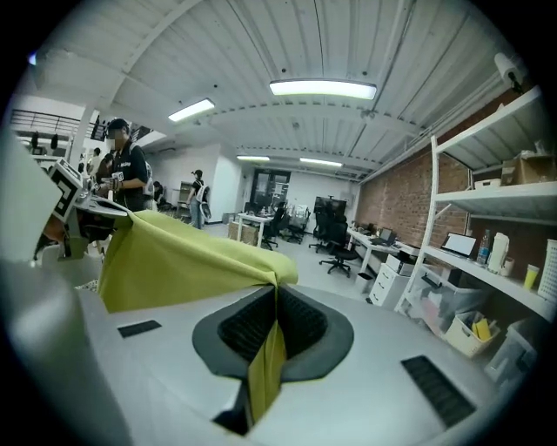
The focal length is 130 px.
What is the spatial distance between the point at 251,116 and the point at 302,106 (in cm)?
97.8

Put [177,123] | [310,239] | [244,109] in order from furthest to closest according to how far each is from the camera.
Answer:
[310,239] > [177,123] > [244,109]

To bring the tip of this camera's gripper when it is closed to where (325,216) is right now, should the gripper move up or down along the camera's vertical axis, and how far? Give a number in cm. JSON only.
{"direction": "up", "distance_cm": 15.6}

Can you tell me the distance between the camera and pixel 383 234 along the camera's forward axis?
2013mm

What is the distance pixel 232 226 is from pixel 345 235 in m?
2.37

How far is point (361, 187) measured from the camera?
4235mm

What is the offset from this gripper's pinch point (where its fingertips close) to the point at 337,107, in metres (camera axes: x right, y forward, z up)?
(0.932, 1.512, 1.864)

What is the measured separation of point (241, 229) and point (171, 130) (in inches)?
139.39

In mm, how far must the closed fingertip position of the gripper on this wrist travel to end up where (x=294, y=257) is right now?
2751

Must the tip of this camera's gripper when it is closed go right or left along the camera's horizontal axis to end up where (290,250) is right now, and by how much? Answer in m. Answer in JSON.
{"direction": "right", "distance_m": 0.266}

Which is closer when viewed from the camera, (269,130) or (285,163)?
(269,130)

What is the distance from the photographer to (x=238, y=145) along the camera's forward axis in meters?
3.93

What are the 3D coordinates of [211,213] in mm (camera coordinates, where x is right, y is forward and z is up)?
(-2231, 4063, 226)

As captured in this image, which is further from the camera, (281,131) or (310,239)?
(310,239)

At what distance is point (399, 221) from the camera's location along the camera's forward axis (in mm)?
1907

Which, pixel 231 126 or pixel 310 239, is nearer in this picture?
pixel 231 126

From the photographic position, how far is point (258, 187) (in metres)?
5.06

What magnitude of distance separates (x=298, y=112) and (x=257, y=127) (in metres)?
1.30

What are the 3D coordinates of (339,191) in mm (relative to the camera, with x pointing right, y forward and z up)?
(2175, 4434, 1062)

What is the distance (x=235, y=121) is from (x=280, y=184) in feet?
8.86

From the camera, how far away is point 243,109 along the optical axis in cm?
206.2

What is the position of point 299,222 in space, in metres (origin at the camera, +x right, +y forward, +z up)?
(0.604, 3.858, -0.056)

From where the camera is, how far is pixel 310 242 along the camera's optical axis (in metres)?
4.04

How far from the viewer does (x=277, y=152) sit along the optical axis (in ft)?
12.89

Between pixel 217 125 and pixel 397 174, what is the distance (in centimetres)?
430.3

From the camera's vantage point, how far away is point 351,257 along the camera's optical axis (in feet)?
6.84

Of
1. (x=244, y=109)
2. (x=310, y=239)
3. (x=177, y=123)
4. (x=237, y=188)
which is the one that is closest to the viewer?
(x=244, y=109)
